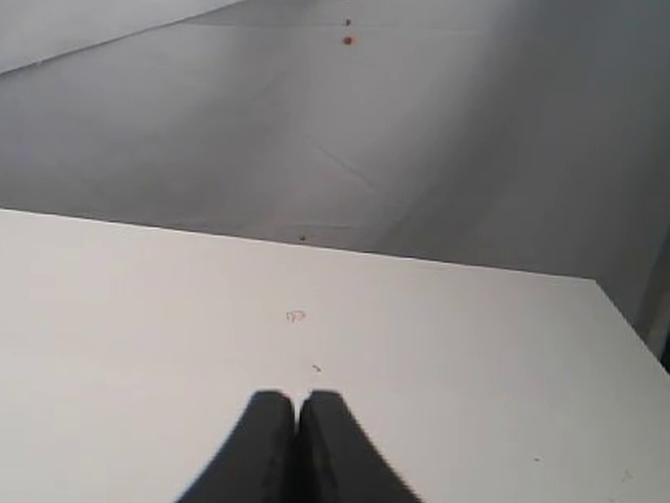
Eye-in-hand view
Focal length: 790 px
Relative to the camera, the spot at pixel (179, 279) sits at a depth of 617 mm.
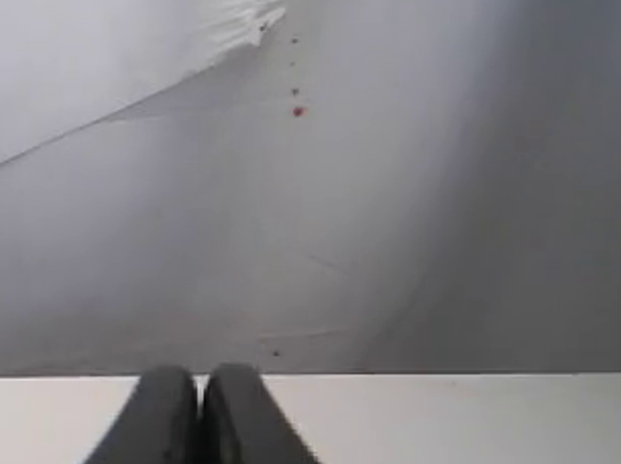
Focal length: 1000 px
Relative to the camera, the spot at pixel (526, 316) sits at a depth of 1072 mm.
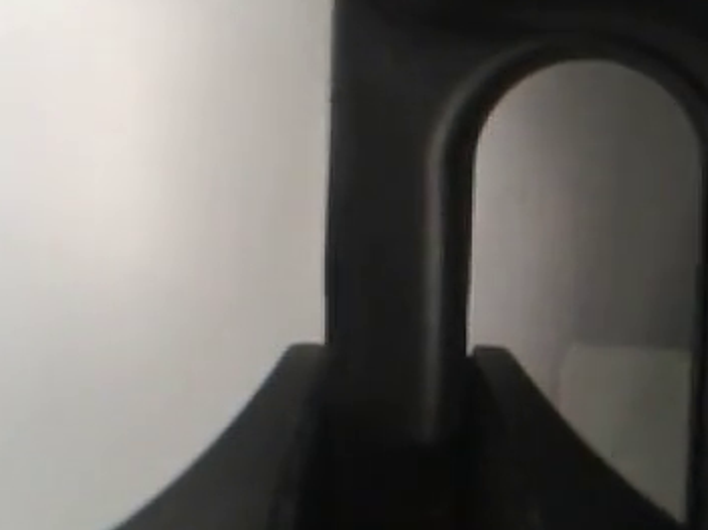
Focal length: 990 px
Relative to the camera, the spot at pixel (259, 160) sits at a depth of 153 mm.
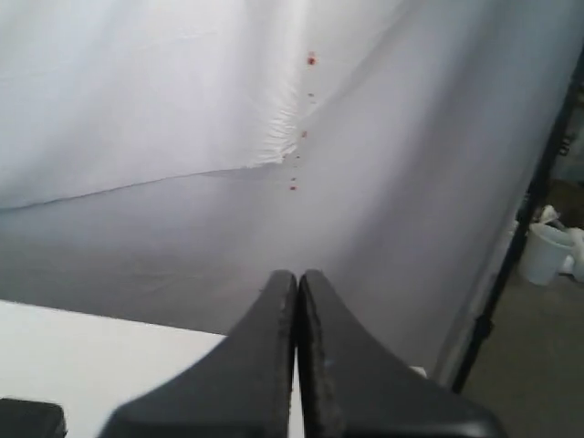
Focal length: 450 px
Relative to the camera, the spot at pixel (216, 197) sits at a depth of 894 mm.
